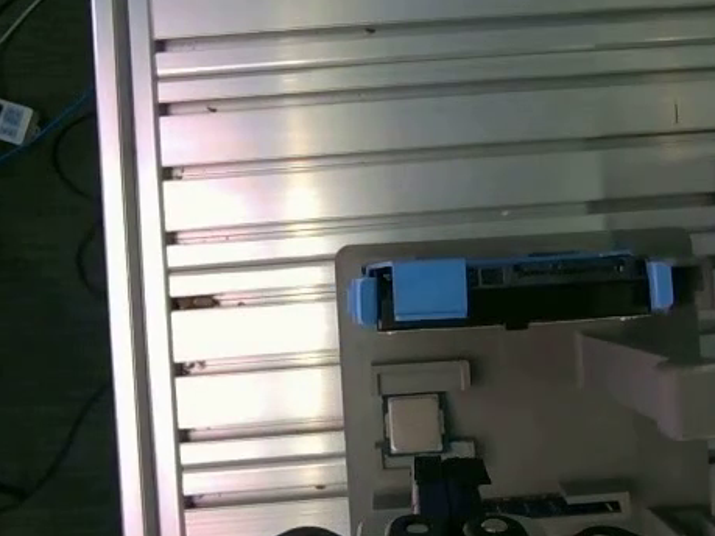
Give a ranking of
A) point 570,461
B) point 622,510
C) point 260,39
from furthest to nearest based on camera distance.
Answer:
1. point 260,39
2. point 570,461
3. point 622,510

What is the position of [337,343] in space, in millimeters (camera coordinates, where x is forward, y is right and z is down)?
(380, -12, 46)

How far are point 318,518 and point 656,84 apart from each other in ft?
1.112

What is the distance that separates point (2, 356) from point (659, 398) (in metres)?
1.286

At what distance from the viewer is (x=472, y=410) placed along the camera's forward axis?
1.201 ft

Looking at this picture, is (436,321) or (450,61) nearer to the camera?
(436,321)

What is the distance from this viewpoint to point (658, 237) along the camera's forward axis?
364 mm

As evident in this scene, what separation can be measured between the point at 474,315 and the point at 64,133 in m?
1.224

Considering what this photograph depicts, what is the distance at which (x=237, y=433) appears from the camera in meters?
0.385

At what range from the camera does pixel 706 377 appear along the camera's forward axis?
0.225 metres

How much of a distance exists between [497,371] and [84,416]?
1080 millimetres

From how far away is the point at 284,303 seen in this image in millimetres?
383

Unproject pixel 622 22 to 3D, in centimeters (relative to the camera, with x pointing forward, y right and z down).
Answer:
(37.2, 16.7, -15.5)

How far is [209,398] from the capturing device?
0.384m

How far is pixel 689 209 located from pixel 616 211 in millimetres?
46

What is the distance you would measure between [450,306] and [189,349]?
21.8 centimetres

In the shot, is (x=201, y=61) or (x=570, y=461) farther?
(x=201, y=61)

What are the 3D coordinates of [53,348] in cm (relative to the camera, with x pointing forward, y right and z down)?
(123.4, -58.2, 15.4)

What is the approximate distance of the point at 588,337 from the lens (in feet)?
1.171

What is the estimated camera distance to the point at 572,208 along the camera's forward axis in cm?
37.3

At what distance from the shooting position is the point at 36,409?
48.61 inches

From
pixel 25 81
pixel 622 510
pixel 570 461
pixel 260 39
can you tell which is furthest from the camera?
pixel 25 81

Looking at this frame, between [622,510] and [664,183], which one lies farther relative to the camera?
[664,183]
